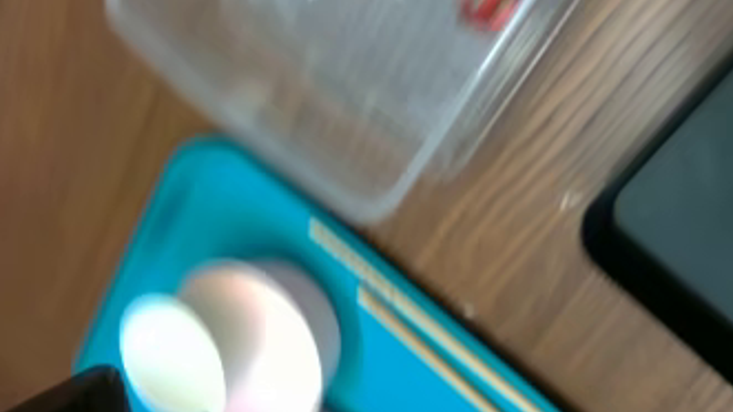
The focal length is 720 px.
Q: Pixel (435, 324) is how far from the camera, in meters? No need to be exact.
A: 0.46 m from the camera.
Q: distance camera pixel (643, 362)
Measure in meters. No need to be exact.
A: Approximately 0.40 m.
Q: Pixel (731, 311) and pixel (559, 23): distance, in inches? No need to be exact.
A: Close to 7 in.
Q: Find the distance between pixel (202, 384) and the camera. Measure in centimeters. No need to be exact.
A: I'd estimate 45 cm.
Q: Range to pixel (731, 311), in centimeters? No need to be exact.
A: It's roughly 36 cm from the lens.
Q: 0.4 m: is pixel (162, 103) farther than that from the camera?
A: Yes
